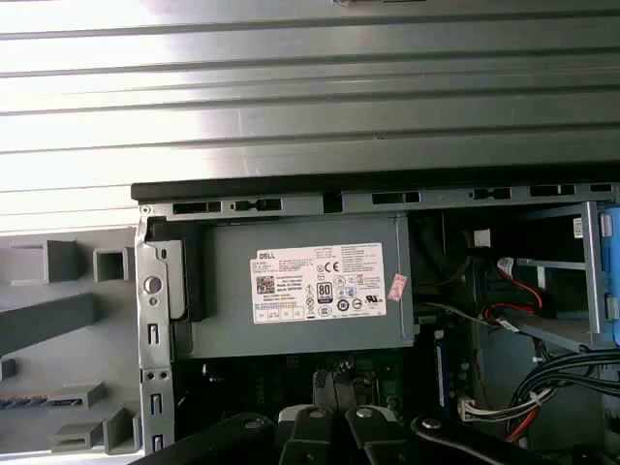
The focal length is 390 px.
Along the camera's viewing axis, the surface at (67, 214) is 37.8 cm out.
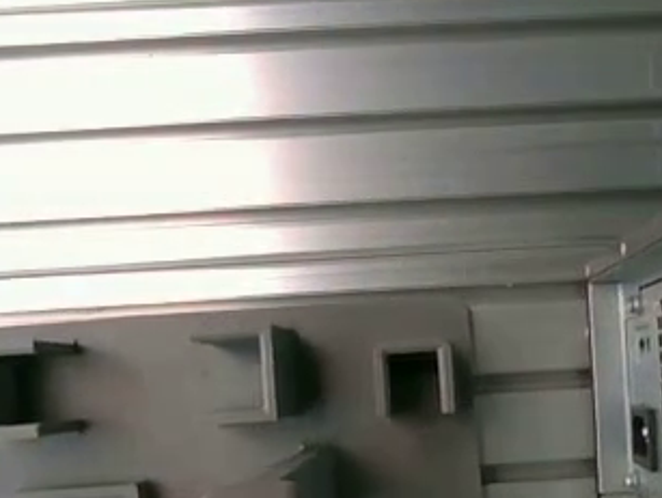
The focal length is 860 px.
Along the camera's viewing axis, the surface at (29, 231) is 40.6 cm out.
